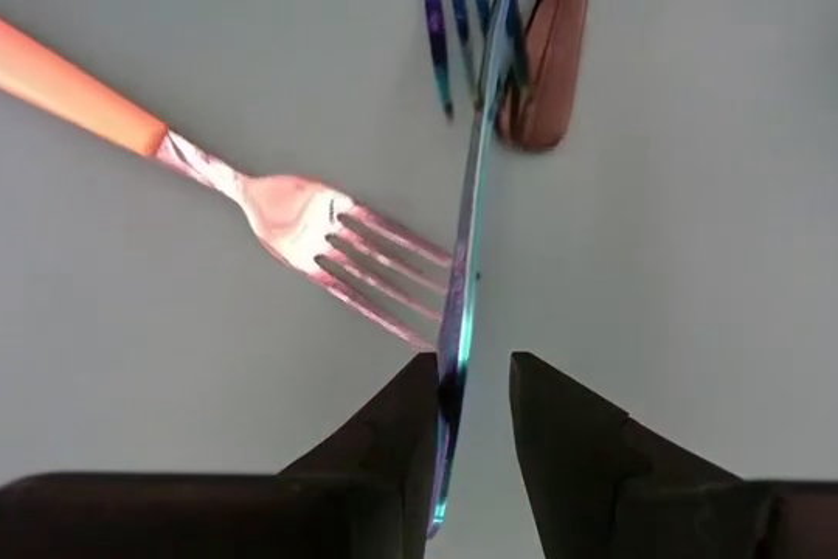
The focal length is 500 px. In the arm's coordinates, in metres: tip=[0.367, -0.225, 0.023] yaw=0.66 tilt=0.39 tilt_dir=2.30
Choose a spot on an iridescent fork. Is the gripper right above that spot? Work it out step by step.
Iridescent fork: pixel (438, 38)
Where the gripper would land: (466, 359)
Error right in the picture ≈ -0.007 m
Error up in the picture ≈ 0.086 m
Picture right, in the arm's axes = (cos(yaw), sin(yaw)) = (cos(0.66), sin(0.66)) = (0.790, 0.613)
Picture up, in the arm's axes = (-sin(yaw), cos(yaw)) = (-0.613, 0.790)
Move = error right × picture right + error up × picture up = -0.007 × (0.790, 0.613) + 0.086 × (-0.613, 0.790) = (-0.058, 0.064) m
Target = tip + move = (0.367, -0.225) + (-0.058, 0.064) = (0.309, -0.161) m
Distance to move = √((-0.058)² + 0.064²) = 0.086 m
Lined up (within 0.02 m)? 0.086 ≥ 0.02, so no
